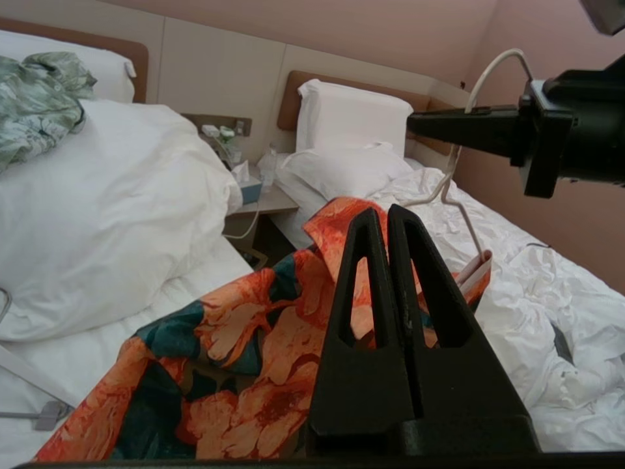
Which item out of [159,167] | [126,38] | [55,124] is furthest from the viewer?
[126,38]

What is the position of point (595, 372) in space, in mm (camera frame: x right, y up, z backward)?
(848, -413, -1183)

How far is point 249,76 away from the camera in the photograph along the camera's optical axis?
1.964 meters

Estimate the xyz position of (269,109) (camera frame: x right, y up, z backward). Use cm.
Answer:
(-20.7, 62.1, -211.6)

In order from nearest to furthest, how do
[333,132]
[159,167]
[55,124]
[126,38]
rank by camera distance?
[55,124] < [159,167] < [126,38] < [333,132]

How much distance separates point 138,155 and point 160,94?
0.799m

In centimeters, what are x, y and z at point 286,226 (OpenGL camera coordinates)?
(-12.1, 3.9, -202.8)

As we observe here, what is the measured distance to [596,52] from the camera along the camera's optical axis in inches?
84.46

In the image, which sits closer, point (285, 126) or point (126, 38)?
point (126, 38)

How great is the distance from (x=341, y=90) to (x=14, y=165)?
5.068ft

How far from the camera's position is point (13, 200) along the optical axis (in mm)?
870

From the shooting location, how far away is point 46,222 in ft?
2.944

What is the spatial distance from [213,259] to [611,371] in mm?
1265

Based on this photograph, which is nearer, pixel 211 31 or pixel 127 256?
pixel 127 256

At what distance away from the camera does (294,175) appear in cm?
196.7

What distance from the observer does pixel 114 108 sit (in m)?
1.129

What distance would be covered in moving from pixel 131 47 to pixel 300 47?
769mm

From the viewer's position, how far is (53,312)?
0.911 m

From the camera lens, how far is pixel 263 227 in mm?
2106

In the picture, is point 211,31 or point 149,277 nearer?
point 149,277

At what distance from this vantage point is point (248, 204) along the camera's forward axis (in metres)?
1.864

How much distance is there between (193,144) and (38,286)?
61.6 centimetres

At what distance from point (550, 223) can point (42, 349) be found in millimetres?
2696
